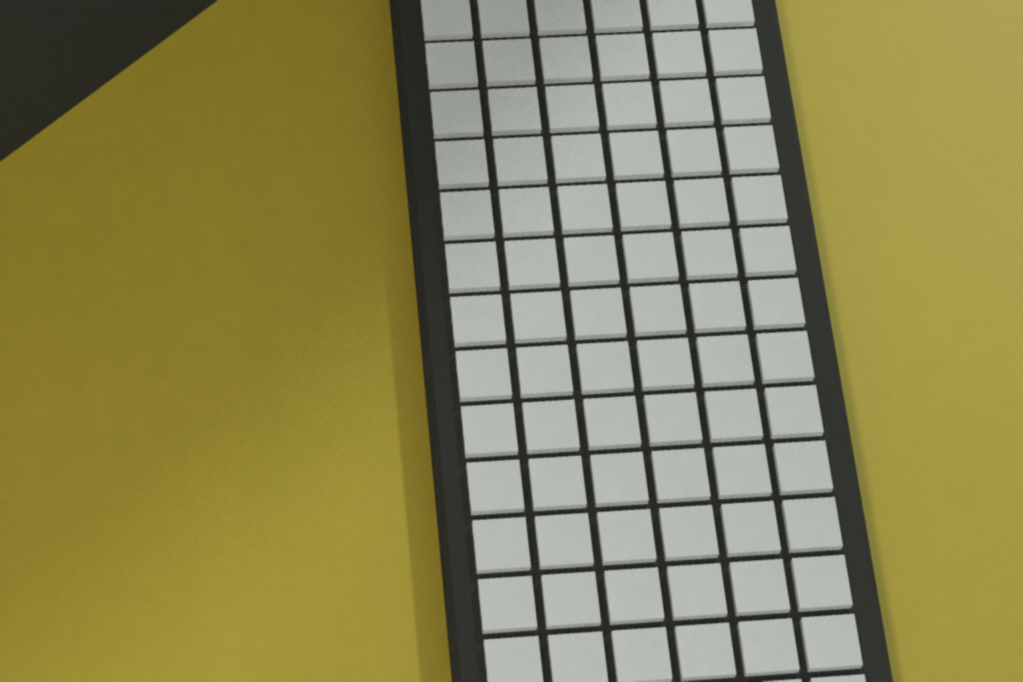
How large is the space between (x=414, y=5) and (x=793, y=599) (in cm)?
23.9

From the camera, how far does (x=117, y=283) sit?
81.1 cm

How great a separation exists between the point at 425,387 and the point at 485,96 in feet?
0.344

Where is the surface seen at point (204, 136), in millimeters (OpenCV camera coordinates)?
(-101, -68, 838)

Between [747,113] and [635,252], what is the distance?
66 mm

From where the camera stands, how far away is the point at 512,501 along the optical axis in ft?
2.517

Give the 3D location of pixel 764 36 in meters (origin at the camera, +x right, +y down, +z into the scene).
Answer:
(0.085, -0.102, 0.853)

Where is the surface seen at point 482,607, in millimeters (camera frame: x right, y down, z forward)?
(-9, 79, 751)

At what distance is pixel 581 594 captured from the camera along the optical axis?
75.5cm

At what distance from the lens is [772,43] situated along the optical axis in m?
0.852

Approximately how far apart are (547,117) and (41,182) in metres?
0.166

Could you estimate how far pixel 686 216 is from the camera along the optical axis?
2.678ft

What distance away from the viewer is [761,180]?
2.704 ft

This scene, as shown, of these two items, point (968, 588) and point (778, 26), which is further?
point (778, 26)

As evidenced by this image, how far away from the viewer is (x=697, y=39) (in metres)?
0.847

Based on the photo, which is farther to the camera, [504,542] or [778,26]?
[778,26]

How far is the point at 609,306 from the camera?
80.0cm

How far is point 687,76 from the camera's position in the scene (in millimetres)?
843

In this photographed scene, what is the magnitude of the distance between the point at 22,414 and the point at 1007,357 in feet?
1.029

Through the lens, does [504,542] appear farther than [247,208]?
No

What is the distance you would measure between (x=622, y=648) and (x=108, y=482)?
0.166 m
